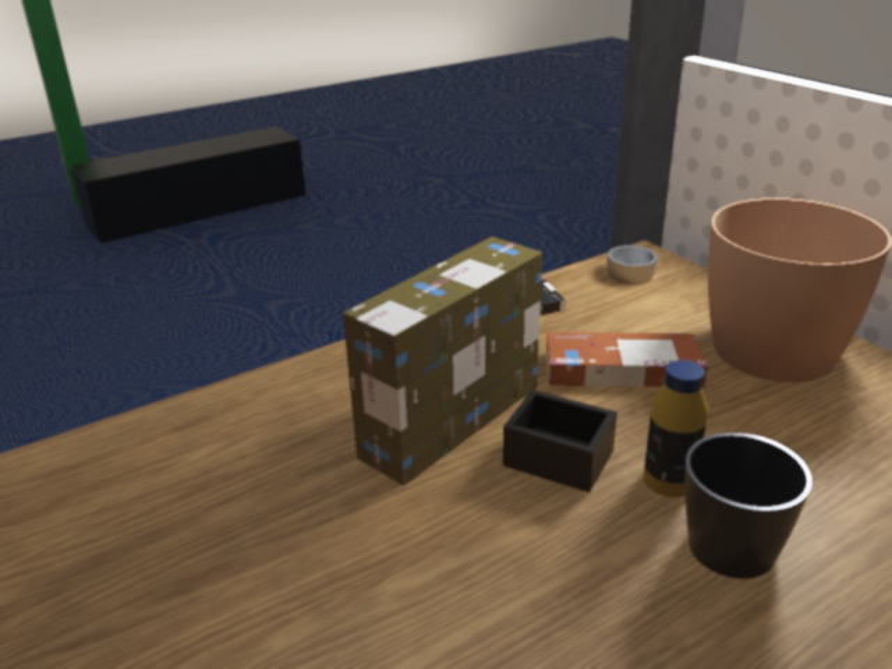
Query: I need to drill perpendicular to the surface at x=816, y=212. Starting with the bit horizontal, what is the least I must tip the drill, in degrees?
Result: 1°
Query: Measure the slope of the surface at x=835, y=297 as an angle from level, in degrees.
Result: 86°
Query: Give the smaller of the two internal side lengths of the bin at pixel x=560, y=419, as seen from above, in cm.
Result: 5.2 centimeters
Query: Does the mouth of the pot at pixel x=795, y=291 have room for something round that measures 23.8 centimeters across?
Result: nope
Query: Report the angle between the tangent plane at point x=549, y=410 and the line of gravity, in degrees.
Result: 0°
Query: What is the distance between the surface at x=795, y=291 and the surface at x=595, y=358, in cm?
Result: 19.9 centimeters
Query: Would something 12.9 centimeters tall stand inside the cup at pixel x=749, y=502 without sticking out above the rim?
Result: nope
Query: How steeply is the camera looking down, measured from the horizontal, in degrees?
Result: 30°
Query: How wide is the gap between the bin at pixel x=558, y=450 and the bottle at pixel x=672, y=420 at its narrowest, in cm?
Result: 3.3 centimeters
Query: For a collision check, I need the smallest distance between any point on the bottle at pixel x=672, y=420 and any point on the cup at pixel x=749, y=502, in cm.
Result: 2.1 centimeters
